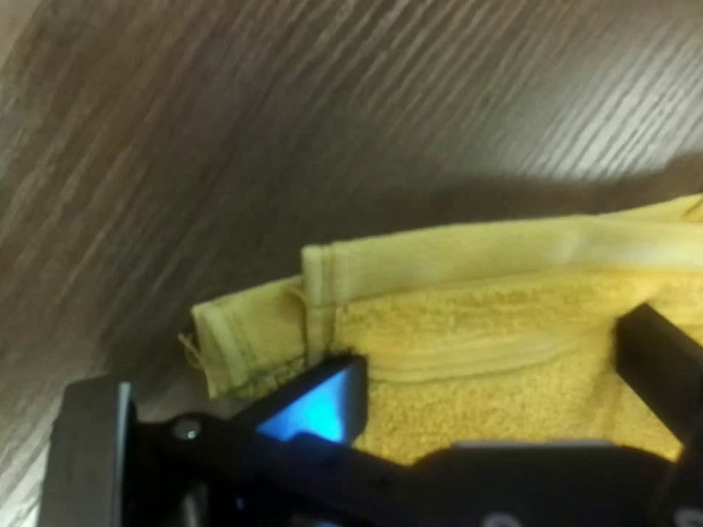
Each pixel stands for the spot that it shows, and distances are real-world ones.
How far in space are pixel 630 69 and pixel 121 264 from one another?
0.128 meters

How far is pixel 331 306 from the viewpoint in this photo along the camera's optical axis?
0.126 m

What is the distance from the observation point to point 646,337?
0.129m

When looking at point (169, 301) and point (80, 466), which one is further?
point (169, 301)

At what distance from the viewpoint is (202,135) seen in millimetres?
110

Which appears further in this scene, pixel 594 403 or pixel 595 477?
pixel 594 403

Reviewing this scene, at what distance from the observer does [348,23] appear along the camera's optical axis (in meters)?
0.109

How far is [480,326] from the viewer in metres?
0.132

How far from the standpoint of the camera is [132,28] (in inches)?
3.95

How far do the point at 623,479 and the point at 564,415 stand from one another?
6.5 cm

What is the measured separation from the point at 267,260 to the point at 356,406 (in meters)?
0.041

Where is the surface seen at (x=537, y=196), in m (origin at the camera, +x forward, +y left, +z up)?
(0.137, -0.048, 0.017)

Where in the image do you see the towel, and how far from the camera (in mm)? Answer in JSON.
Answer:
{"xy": [500, 307], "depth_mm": 131}

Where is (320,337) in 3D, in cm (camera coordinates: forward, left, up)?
(12.9, 0.7, -1.8)

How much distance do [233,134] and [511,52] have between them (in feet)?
0.213

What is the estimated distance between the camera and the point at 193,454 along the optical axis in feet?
0.300

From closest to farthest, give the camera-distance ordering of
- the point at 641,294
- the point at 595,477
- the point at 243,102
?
the point at 595,477 → the point at 243,102 → the point at 641,294

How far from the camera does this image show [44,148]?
104mm
